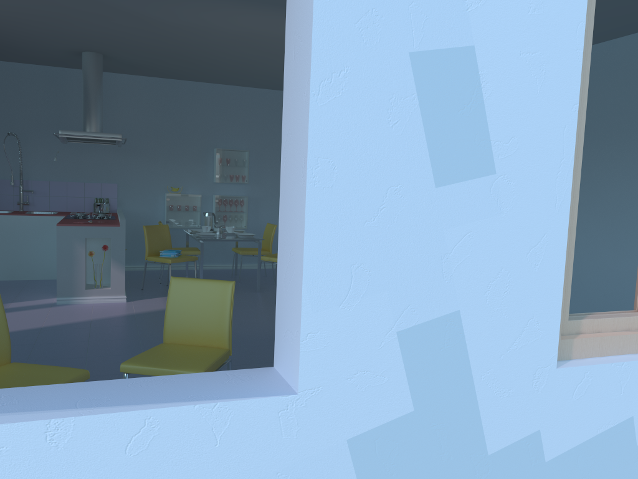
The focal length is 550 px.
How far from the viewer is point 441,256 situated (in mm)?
1364

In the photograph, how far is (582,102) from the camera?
5.17 ft

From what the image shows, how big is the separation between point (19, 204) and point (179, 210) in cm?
186

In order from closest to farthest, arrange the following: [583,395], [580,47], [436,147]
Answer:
[436,147] → [580,47] → [583,395]

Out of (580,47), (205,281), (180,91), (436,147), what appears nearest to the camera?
(436,147)

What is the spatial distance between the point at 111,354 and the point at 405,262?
9.83ft

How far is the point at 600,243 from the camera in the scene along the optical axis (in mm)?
4403

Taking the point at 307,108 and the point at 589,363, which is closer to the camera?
the point at 307,108

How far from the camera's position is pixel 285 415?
126 cm

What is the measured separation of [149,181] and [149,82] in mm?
1263

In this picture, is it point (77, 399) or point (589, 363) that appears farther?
point (589, 363)

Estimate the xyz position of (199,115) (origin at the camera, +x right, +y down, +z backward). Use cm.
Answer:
(-159, -164, -734)

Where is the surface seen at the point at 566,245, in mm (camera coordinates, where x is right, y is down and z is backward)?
(672, 16, -1503)

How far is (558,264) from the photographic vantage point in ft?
4.92

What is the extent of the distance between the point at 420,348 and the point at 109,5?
3970 millimetres

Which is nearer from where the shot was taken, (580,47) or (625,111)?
(580,47)

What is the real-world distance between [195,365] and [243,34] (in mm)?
3414

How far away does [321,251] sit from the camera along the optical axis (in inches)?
49.2

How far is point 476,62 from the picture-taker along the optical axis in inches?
52.9

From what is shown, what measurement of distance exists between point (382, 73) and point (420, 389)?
0.77 meters

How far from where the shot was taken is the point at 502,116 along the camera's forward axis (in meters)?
1.39

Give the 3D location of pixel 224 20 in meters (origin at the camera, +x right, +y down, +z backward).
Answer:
(-0.77, -1.78, -4.48)

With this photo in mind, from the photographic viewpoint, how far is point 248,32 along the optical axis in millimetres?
4822
